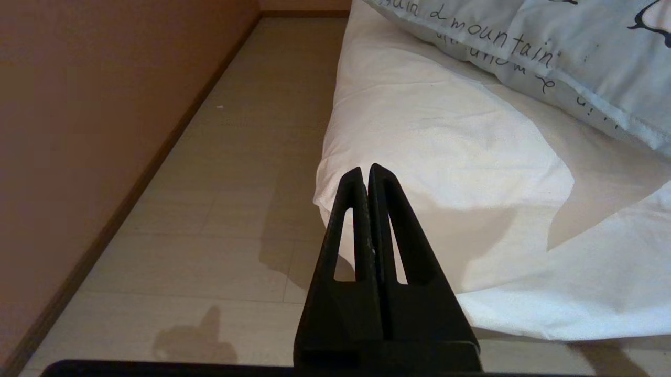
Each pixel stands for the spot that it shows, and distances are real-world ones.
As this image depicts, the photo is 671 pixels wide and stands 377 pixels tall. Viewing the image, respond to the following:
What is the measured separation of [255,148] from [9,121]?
68.8cm

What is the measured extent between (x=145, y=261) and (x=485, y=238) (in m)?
0.933

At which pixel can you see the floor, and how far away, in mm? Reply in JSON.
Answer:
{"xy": [230, 209], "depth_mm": 1101}

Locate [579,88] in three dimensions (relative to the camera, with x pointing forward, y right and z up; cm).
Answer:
(36.4, 26.0, 11.3)

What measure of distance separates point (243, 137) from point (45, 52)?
63.6 centimetres

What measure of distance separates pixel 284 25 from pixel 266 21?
0.146 meters

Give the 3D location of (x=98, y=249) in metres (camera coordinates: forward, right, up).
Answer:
(1.000, -0.707, -0.166)

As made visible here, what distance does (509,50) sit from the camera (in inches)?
16.84

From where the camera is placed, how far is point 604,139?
1.329ft

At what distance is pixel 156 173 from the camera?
48.37 inches

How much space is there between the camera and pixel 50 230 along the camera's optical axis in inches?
33.50

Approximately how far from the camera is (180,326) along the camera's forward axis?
851 millimetres

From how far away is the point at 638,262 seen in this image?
0.435m

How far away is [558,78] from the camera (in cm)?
38.3

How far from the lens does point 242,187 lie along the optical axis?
45.82 inches

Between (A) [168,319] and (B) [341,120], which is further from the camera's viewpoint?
(A) [168,319]

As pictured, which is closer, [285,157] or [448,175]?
[448,175]

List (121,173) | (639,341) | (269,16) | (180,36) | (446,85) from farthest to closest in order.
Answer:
(269,16) → (180,36) → (121,173) → (639,341) → (446,85)
